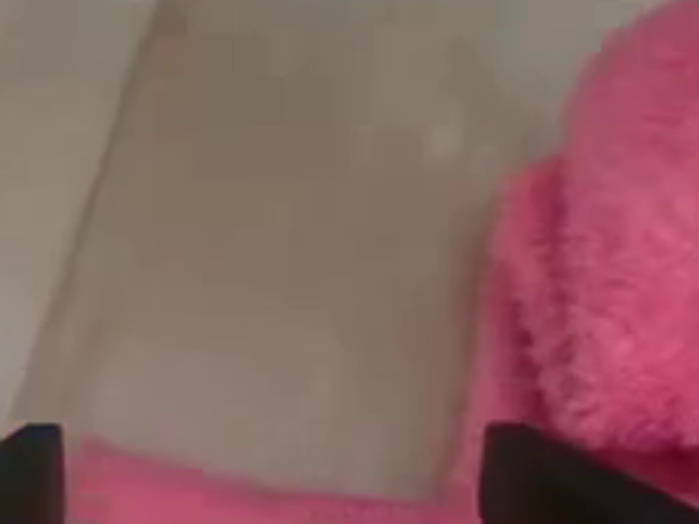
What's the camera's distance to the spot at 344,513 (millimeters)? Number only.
157
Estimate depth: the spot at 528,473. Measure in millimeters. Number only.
98
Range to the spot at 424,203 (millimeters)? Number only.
197
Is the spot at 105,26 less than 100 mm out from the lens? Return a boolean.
False
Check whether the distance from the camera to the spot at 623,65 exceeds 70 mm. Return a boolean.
True
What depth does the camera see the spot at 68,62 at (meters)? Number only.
0.182
